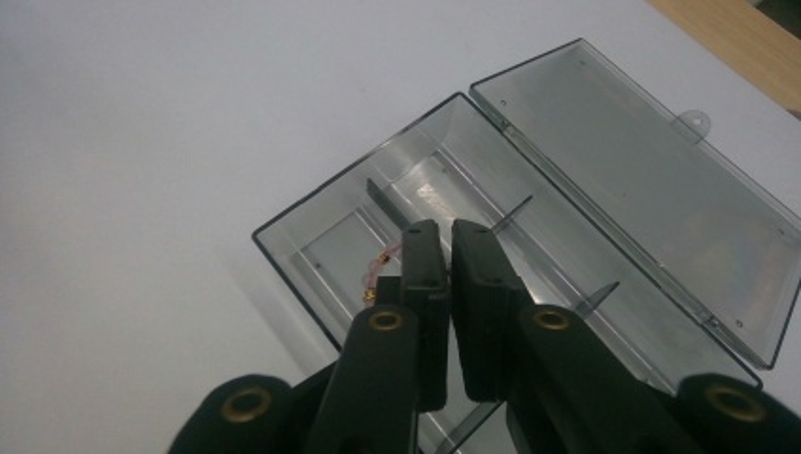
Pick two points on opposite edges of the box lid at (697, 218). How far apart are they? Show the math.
Real size ≈ 20.8 cm
Edge pixels: (536, 57), (790, 311)
Size in pixels = √((790 - 536)² + (311 - 57)²) = 359 px
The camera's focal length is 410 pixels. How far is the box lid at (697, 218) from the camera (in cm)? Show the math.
Distance from the camera = focal length · real size / size in pixels = 410 · 20.8 / 359 = 23.8 cm
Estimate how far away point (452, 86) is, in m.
0.265
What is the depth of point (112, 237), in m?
0.216
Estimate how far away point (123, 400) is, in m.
0.188
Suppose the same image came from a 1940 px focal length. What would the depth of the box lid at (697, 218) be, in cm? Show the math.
Distance from the camera = focal length · real size / size in pixels = 1940 · 20.8 / 359 = 112.4 cm
